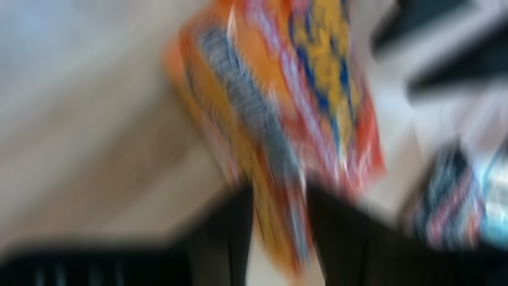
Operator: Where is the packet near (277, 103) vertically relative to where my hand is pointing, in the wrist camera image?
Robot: 3.6 cm up
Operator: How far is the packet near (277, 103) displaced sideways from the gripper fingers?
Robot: 0.2 cm to the left
